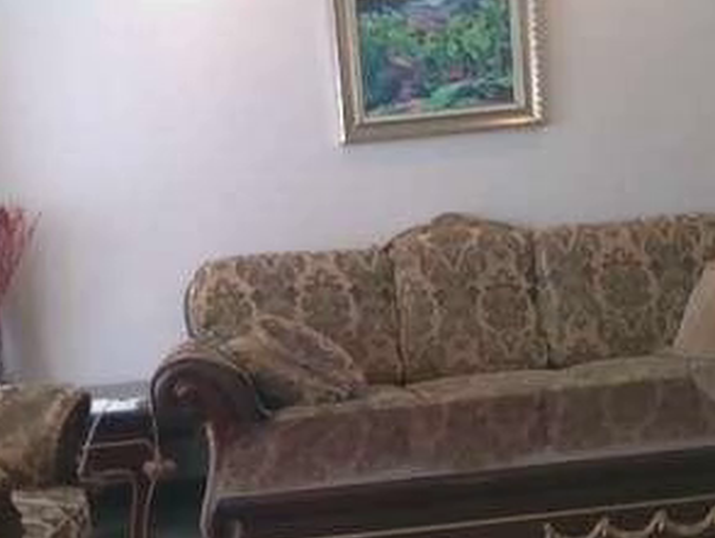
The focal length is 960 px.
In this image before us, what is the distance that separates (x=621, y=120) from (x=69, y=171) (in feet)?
7.118

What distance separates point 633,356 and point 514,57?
1243mm

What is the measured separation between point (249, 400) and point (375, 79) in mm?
1512

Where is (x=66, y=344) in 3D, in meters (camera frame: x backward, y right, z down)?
(-3.711, -1.154, 0.296)

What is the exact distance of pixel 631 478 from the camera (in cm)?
182.0

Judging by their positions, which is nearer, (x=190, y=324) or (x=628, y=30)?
(x=190, y=324)

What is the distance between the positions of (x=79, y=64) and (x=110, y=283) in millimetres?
849

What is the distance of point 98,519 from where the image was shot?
11.310 feet

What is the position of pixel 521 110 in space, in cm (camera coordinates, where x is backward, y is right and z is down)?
(-390.6, 62.7, -60.4)

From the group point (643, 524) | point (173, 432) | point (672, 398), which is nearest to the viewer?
point (643, 524)

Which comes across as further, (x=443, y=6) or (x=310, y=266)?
(x=443, y=6)

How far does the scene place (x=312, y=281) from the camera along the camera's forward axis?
3524mm

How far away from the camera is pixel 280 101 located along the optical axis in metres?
3.812

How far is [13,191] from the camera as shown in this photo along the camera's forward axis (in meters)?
3.688

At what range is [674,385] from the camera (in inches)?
99.19

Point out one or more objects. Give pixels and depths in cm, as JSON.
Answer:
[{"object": "table", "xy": [621, 478], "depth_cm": 181.2}]

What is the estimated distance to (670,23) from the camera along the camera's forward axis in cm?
397.9

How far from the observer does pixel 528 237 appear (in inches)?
145.60
